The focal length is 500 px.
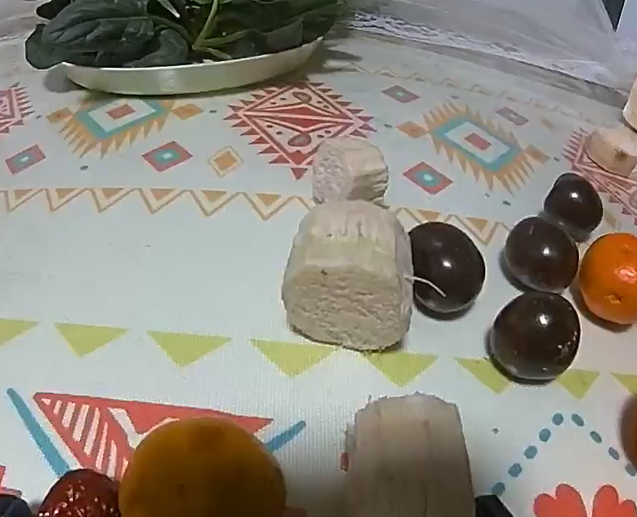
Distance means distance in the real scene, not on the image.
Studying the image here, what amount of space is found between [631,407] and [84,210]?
8.35 inches

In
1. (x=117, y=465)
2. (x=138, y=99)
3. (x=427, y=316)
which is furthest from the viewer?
(x=138, y=99)

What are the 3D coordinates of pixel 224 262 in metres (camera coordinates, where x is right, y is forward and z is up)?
(-0.031, 0.166, -0.001)

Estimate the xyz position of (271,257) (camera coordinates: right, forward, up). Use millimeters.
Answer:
(-16, 170, 0)

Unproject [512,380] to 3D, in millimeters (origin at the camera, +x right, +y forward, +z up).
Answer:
(61, 144, -35)

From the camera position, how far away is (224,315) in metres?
0.149

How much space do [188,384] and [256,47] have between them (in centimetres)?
19.3

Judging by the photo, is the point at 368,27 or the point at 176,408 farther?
the point at 368,27

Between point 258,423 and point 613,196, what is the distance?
22.8cm

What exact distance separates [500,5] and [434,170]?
0.231 m

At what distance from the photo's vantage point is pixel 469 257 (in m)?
0.150

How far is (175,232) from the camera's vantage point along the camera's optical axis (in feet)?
0.571

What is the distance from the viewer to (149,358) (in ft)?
0.441

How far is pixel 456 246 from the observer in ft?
0.495

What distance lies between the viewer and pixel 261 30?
0.822 ft

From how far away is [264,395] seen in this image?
5.13 inches

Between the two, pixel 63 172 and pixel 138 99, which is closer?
pixel 63 172

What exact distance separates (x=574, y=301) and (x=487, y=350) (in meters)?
0.052

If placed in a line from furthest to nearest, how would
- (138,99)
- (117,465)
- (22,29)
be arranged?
(22,29) > (138,99) > (117,465)

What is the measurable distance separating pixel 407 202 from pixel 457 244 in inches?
2.14

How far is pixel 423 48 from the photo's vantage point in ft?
1.168

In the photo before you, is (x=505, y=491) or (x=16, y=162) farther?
(x=16, y=162)

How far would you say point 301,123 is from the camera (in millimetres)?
242
